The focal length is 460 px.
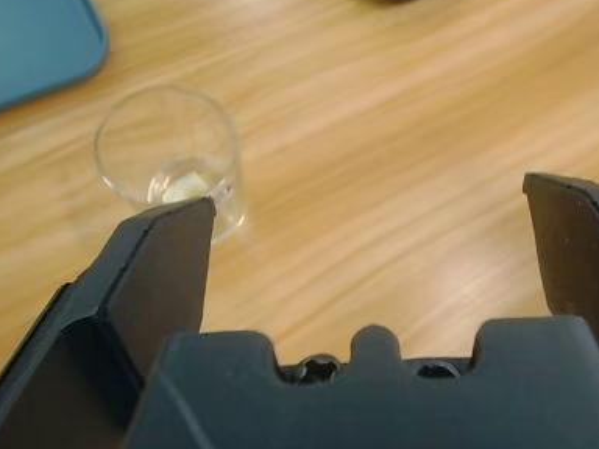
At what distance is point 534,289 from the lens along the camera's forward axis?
0.311 meters

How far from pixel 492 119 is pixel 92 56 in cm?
30.7

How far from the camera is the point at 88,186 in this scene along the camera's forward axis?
336 millimetres

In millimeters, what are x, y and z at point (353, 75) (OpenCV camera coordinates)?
(43, -118, 368)

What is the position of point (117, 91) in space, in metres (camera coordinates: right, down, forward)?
(-0.130, -0.097, 0.363)

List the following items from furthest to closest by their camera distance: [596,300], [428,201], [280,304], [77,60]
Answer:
1. [77,60]
2. [428,201]
3. [280,304]
4. [596,300]

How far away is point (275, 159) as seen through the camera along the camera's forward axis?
0.343 metres

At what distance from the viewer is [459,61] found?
374mm

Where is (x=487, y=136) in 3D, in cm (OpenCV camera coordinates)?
(14.8, -7.0, 35.1)

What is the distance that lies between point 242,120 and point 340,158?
78 millimetres

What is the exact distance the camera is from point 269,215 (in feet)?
1.082

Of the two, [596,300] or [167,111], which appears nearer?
[596,300]

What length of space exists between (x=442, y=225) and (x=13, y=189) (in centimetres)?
29.1

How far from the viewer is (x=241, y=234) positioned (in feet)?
1.068

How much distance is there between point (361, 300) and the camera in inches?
12.19

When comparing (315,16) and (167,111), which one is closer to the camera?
(167,111)

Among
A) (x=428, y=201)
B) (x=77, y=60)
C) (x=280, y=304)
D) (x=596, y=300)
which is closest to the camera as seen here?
(x=596, y=300)

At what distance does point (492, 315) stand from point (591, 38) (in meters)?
0.275

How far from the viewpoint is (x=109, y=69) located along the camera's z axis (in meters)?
0.369

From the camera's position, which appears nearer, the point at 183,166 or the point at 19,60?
the point at 183,166

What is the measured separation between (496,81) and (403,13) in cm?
9.9

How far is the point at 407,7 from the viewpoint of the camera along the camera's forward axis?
391 mm

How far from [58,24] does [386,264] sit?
305 mm
